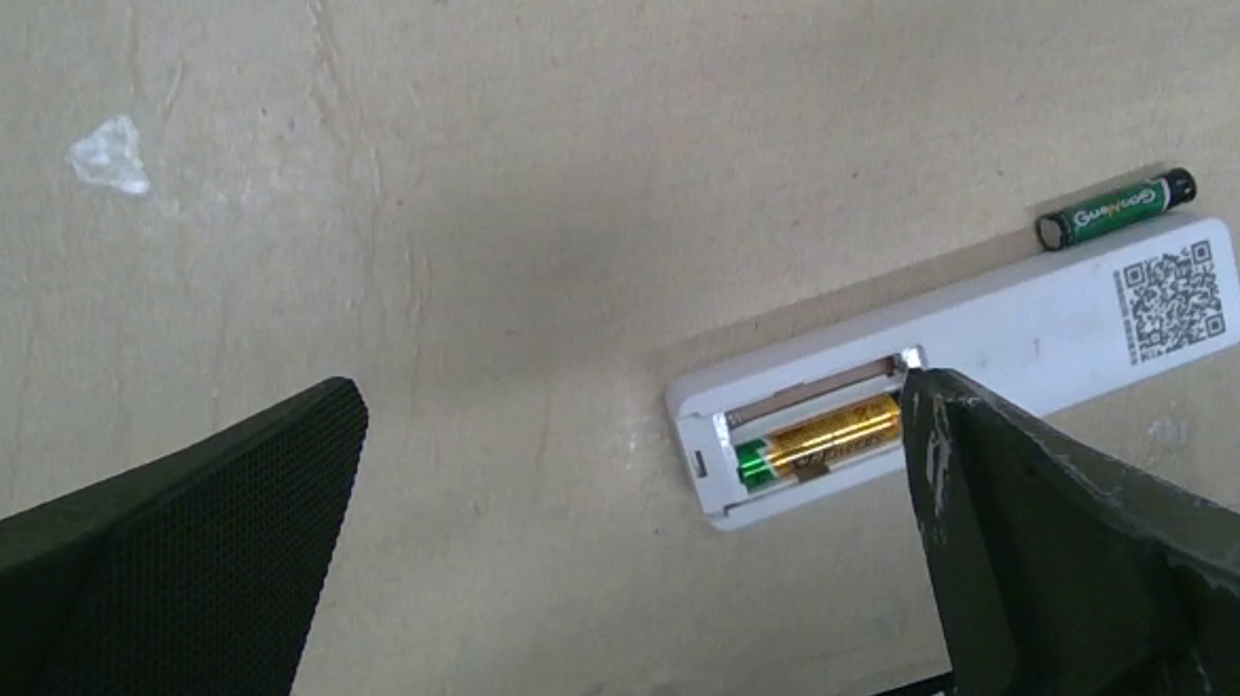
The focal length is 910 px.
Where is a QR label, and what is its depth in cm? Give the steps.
Position in the image: (1173, 307)
Edge pixels: (1155, 258), (1184, 345)
Span in pixels = sqrt((1184 - 1155)**2 + (345 - 258)**2) = 92 px
Actual span ~ 2.4 cm
Depth = focal length * actual span / span in pixels = 910 * 2.4 / 92 = 23.7 cm
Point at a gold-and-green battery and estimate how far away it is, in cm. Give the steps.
Position in the image: (1166, 191)
Edge pixels: (1040, 237), (1193, 181)
Span in pixels = sqrt((1193 - 1040)**2 + (237 - 181)**2) = 163 px
Actual span ~ 4.3 cm
Depth = focal length * actual span / span in pixels = 910 * 4.3 / 163 = 24.0 cm
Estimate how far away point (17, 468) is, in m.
0.203
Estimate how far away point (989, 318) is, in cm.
22.0
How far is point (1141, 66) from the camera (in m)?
0.243
